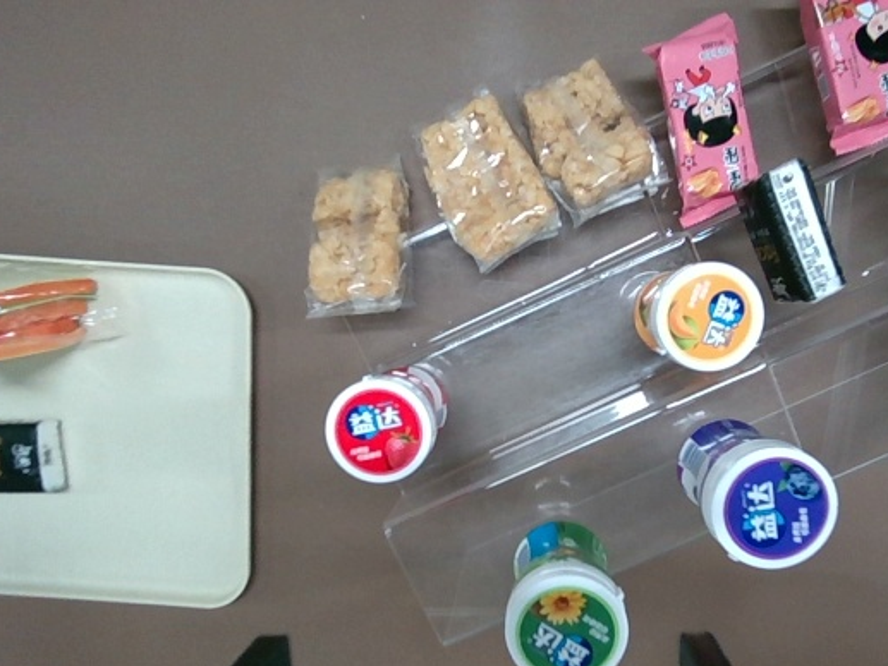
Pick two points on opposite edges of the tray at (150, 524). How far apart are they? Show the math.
Actual span ≈ 26.7 cm
Opposite edges: (113, 263), (113, 599)
Span in pixels = 599 - 263 = 336 px
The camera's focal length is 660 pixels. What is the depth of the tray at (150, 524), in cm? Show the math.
Distance from the camera = focal length × actual span / span in pixels = 660 × 26.7 / 336 = 52.4 cm
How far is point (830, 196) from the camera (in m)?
0.483
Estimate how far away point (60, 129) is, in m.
0.481
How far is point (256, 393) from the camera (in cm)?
50.9
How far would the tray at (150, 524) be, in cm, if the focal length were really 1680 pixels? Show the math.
Distance from the camera = focal length × actual span / span in pixels = 1680 × 26.7 / 336 = 133.5 cm
